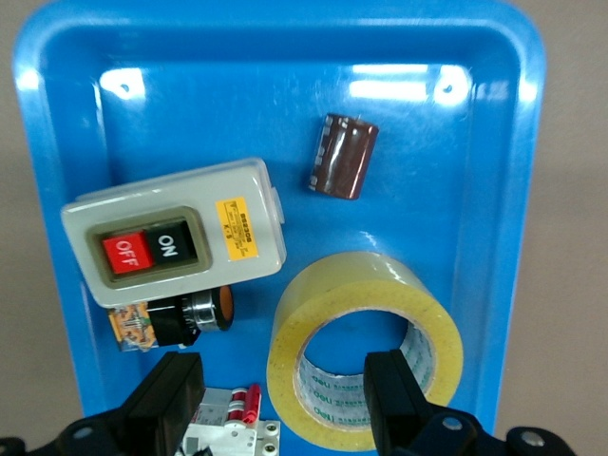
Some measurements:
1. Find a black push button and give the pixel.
<185, 318>
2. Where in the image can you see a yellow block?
I can't answer that: there isn't a yellow block in the photo.
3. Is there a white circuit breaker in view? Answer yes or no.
Yes
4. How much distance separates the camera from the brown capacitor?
8 inches
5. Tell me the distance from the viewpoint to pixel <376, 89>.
8 inches
